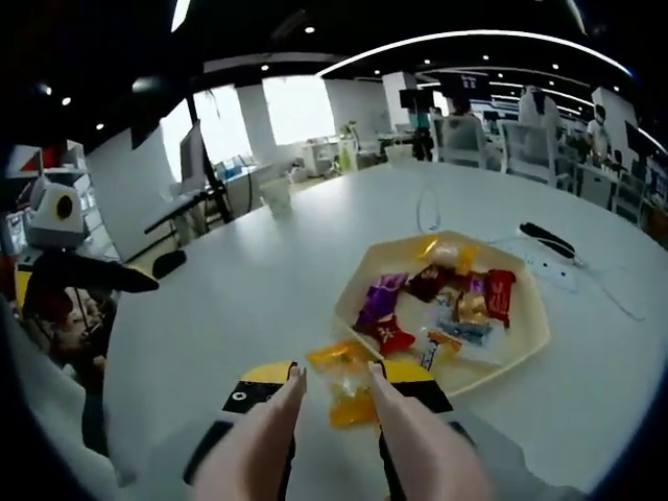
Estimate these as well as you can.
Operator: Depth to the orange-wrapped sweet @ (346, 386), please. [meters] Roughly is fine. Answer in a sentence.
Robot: The orange-wrapped sweet @ (346, 386) has a depth from the camera of 0.15 m.
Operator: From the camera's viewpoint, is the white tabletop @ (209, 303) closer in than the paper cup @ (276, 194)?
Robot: Yep.
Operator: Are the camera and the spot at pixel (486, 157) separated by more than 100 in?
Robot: Nope.
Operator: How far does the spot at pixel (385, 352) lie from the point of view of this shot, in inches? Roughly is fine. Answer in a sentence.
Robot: The estimated depth of the spot at pixel (385, 352) from the camera is 6 in.
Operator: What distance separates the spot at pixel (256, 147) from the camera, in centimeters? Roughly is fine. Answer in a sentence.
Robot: The range from the camera to the spot at pixel (256, 147) is 409 cm.
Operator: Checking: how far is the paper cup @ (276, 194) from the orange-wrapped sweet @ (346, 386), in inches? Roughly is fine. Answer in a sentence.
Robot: As the crow flies, the paper cup @ (276, 194) to the orange-wrapped sweet @ (346, 386) is 19 in.
